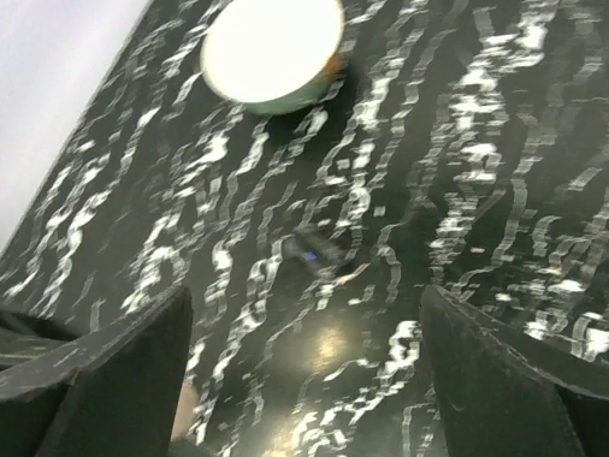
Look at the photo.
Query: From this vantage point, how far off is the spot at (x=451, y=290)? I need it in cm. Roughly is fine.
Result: 43cm.
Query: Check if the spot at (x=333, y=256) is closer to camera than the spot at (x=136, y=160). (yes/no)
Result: Yes.
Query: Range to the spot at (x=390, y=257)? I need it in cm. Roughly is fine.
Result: 46cm.
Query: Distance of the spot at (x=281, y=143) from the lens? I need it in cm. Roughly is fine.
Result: 55cm.
